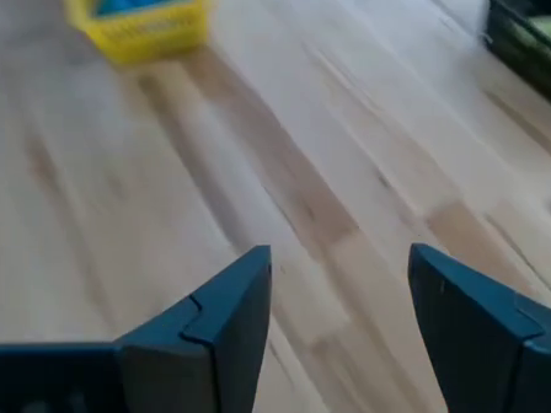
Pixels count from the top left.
- TCP lateral offset to the yellow bin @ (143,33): Left: 15.4 centimeters.
- the yellow bin along-axis offset from the fingertips: 27.3 centimeters.
- up-down alignment to the yellow bin, tool frame: Up: 6.3 centimeters.
